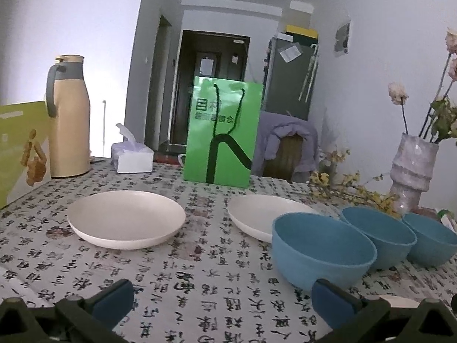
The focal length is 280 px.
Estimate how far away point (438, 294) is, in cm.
37.7
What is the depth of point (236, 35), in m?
4.318
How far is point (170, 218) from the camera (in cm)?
49.3
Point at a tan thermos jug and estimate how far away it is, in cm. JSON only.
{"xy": [67, 97], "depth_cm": 57.8}
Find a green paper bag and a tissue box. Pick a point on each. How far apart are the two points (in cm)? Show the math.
Green paper bag: pixel (225, 107), depth ~ 67.8 cm
Tissue box: pixel (131, 156), depth ~ 72.5 cm
Difference across the image ~ 27.9 cm
Depth difference = 72.5 - 67.8 = 4.7 cm
Distance = sqrt(difference across the image**2 + depth difference**2) = sqrt(27.9**2 + 4.7**2) = 28.3 cm
